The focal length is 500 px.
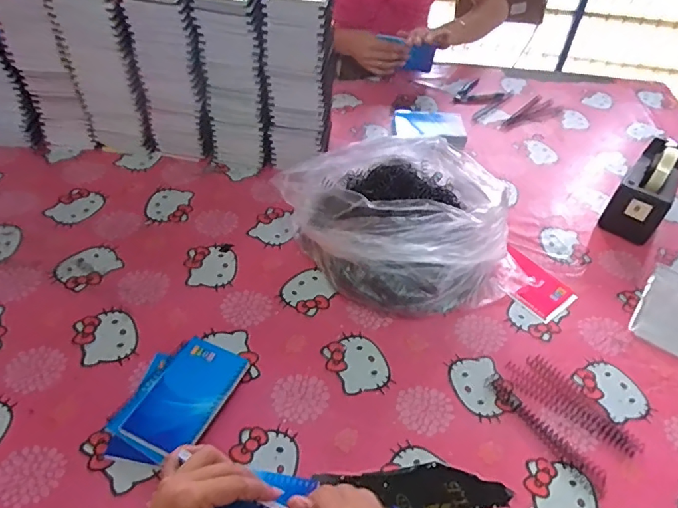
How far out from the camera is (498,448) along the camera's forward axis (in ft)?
1.85

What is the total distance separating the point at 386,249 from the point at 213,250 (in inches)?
10.62

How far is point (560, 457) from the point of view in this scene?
1.842ft

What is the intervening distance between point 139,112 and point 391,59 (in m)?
0.56

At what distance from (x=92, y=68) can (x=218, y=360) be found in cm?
50.9

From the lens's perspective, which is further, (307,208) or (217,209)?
(217,209)

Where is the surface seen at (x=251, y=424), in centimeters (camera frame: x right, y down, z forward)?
(-9.9, 19.3, 56.9)

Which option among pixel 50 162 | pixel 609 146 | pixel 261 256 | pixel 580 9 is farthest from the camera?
pixel 580 9

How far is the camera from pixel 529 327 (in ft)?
2.25

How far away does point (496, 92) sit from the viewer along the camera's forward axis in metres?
1.13

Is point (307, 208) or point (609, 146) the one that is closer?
point (307, 208)

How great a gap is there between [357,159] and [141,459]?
1.587ft

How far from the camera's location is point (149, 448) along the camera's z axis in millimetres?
534

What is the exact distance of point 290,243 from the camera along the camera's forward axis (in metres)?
0.78

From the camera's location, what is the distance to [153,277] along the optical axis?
0.71 m

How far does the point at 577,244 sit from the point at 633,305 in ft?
0.42

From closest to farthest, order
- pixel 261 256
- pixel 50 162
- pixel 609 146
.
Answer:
pixel 261 256, pixel 50 162, pixel 609 146

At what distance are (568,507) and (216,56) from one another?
0.75 metres

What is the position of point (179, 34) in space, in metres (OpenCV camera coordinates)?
(-0.230, -0.316, 0.725)

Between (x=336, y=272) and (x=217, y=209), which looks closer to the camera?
(x=336, y=272)

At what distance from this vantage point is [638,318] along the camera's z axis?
2.323 feet

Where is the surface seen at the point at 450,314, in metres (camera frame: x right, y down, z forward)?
(0.153, 0.084, 0.693)

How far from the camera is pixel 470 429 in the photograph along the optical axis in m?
0.58
